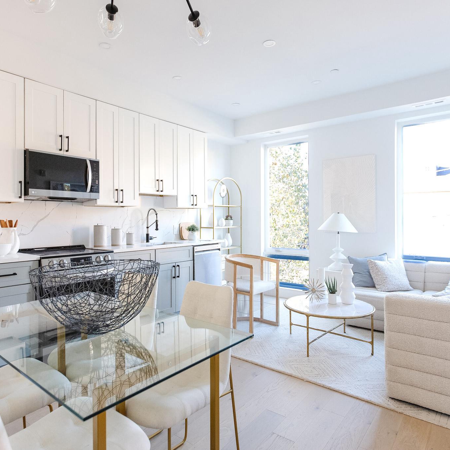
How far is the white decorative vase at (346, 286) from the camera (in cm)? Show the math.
Endpoints: (347, 263), (347, 304)
Physical span ≈ 38.7 cm
Apparent span = 304 − 263 = 41 px
Focal length ≈ 350 px
Distance from the camera = focal length × physical span / apparent span = 350 × 38.7 / 41 = 330.4 cm
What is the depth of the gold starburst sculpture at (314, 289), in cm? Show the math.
Endpoints: (312, 279), (312, 301)
Physical span ≈ 21.9 cm
Apparent span = 301 − 279 = 22 px
Distance from the camera = focal length × physical span / apparent span = 350 × 21.9 / 22 = 348.4 cm
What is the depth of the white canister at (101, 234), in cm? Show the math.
Endpoints: (101, 223), (101, 247)
Physical span ≈ 25.1 cm
Apparent span = 247 − 223 = 24 px
Distance from the camera = focal length × physical span / apparent span = 350 × 25.1 / 24 = 366.0 cm
